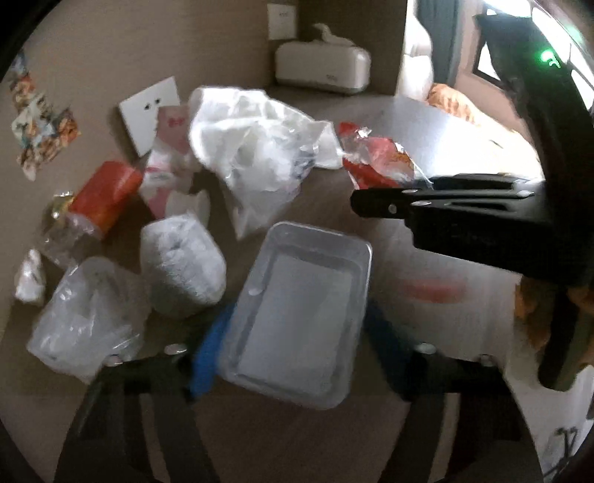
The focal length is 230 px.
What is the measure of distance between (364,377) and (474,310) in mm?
91

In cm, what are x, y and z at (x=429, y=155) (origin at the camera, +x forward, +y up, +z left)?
(22.4, 11.0, -15.8)

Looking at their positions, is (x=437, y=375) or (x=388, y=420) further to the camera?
(x=388, y=420)

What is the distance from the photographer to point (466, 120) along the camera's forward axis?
0.995 meters

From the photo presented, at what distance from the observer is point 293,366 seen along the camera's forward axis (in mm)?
98

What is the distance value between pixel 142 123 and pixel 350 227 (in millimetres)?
281

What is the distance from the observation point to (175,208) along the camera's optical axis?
13.6 cm

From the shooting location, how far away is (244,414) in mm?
91

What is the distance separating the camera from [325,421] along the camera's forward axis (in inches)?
3.51

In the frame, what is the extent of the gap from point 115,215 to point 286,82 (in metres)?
0.389

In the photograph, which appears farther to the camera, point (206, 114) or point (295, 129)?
point (295, 129)

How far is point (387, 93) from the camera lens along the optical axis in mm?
365

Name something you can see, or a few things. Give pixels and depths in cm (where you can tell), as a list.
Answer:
- clear plastic container (297, 316)
- small red scrap (434, 290): 12.8 cm
- wrapper (375, 164)
- white wad (182, 271): 9.5 cm
- crumpled white bag (253, 149): 13.0 cm
- pink packet (171, 149): 18.1 cm

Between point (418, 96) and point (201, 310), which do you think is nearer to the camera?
point (201, 310)

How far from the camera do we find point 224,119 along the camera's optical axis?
0.427 feet

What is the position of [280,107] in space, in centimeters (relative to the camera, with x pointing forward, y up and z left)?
(18.7, 13.3, 1.6)

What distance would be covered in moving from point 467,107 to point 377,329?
5.992 feet

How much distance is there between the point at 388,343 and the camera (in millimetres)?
80
